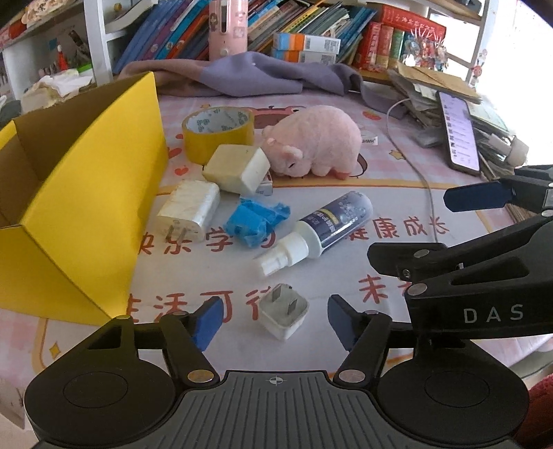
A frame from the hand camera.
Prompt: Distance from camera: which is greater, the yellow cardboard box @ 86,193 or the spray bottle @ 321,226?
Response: the spray bottle

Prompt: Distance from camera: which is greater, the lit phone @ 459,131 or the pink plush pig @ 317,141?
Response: the lit phone

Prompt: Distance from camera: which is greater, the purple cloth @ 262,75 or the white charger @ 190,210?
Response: the purple cloth

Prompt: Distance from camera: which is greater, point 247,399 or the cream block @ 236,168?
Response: the cream block @ 236,168

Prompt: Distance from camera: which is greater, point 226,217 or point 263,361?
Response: point 226,217

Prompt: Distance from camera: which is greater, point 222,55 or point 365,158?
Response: point 222,55

